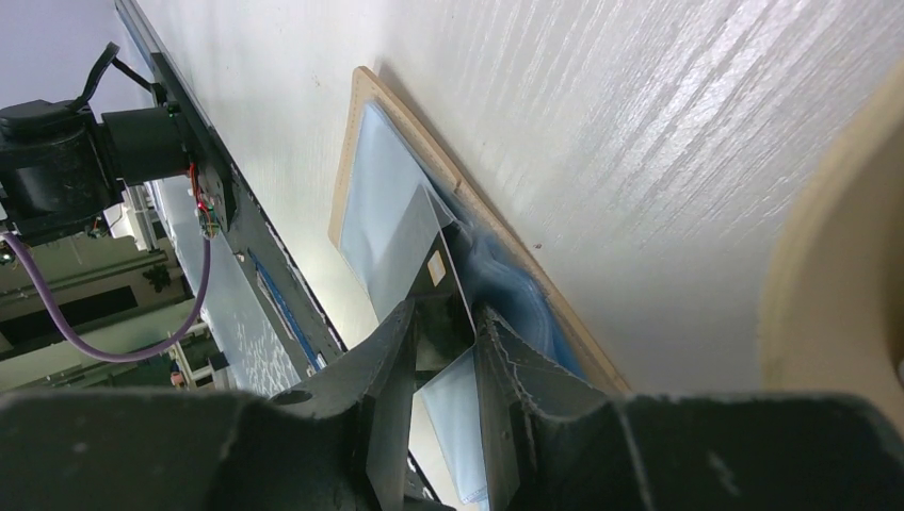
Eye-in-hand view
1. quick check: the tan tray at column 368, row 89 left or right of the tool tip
left
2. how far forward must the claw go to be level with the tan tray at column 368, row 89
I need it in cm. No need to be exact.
roughly 7 centimeters
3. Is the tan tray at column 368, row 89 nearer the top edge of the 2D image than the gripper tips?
yes
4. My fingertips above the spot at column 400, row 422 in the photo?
yes
